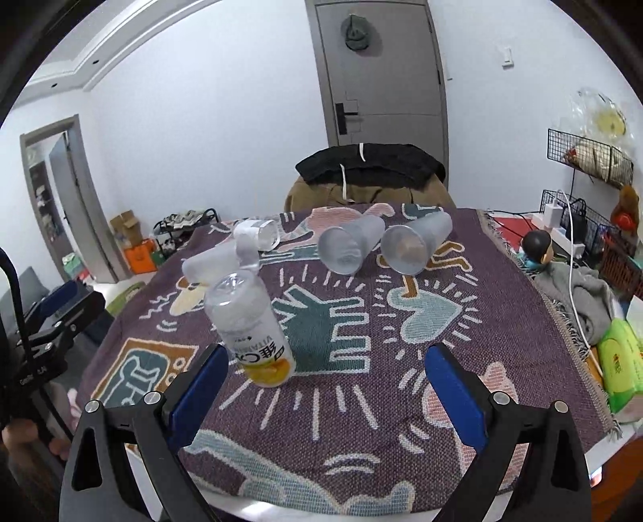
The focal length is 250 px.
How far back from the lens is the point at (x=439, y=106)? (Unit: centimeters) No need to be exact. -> approx. 131 centimeters
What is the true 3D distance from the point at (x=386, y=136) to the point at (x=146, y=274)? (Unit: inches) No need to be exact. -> approx. 104 inches
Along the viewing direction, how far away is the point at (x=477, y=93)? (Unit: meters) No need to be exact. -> approx. 0.87 meters
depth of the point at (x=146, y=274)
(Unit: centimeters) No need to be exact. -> approx. 218 centimeters
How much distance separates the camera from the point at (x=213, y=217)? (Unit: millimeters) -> approx. 1894 millimeters
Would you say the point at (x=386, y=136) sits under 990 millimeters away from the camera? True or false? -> false
